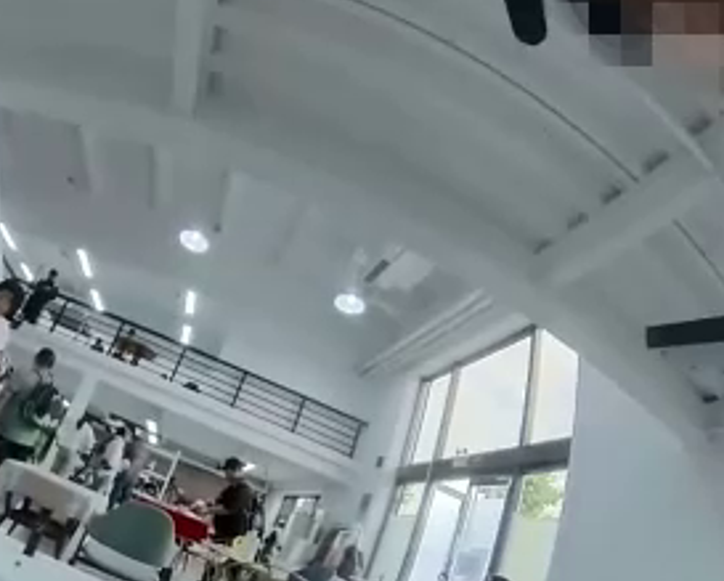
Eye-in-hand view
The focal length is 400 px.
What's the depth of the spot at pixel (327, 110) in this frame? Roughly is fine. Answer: That's 2.0 metres.
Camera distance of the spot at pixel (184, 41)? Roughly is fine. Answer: Looks like 1.6 metres.
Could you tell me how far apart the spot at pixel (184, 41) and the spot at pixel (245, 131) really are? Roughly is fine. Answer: Close to 0.5 metres.
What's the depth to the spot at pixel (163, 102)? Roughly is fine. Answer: Around 1.8 metres.
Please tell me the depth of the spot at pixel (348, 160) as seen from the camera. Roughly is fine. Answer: Maybe 2.1 metres.
